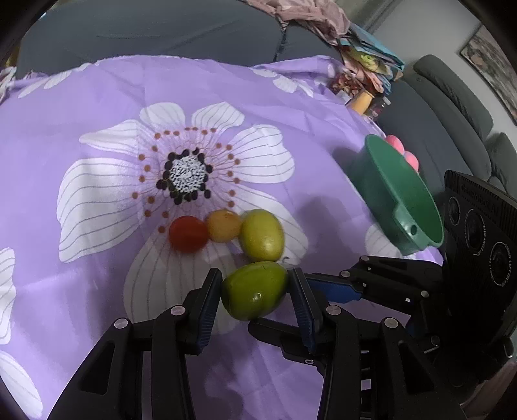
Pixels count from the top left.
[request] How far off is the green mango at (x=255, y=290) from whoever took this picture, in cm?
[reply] 10.2 centimeters
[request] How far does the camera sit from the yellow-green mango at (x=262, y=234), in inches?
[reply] 5.6 inches
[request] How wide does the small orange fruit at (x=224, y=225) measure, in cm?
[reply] 2.7 centimeters
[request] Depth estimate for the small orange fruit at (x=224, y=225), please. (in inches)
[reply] 5.6 inches
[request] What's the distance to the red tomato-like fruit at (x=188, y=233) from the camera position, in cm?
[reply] 12.9 centimeters
